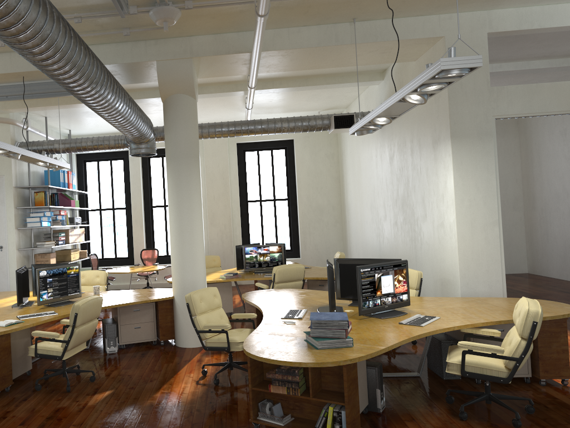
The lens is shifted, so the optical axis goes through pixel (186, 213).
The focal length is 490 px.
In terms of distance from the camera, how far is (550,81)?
420 inches

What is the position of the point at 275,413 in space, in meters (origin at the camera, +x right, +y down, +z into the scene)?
(0.77, 1.71, 4.23)

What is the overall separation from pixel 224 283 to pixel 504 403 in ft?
18.1

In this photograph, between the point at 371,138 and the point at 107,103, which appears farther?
the point at 371,138

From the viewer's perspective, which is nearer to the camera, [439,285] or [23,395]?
[23,395]

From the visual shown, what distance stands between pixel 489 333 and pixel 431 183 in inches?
127

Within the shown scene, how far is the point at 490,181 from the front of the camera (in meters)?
6.55

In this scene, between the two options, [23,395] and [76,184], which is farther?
[76,184]

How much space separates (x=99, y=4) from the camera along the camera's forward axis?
580cm

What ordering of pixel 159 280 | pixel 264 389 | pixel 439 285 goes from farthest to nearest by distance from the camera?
pixel 159 280
pixel 439 285
pixel 264 389

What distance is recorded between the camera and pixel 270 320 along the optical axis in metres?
5.30

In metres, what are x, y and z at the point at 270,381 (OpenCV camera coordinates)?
(0.75, 1.50, 4.42)

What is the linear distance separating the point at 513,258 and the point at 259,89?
8.82 metres

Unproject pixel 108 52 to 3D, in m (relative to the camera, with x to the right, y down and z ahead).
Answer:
(-1.11, -2.31, 7.06)

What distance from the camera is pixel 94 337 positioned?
8183 mm

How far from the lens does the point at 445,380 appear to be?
5.29 m

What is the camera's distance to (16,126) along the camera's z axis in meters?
10.9

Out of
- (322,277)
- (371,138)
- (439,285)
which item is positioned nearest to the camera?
(439,285)

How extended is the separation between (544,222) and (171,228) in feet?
33.8

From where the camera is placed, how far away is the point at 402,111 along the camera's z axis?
17.3 feet

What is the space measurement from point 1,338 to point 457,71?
5.14 meters

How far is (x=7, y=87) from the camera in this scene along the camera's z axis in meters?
7.69

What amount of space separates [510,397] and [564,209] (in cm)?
938
